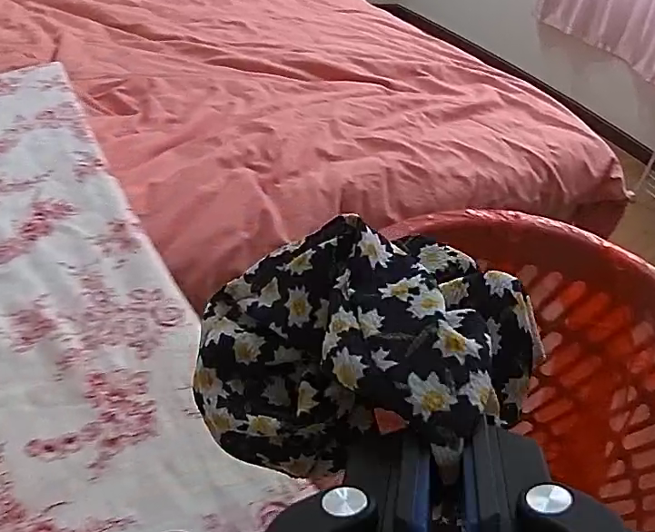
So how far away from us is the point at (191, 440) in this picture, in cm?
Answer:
Roughly 20.3 centimeters.
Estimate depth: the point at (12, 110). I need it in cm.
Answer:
Roughly 36.5 centimeters.
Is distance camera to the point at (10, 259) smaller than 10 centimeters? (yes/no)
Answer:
No.
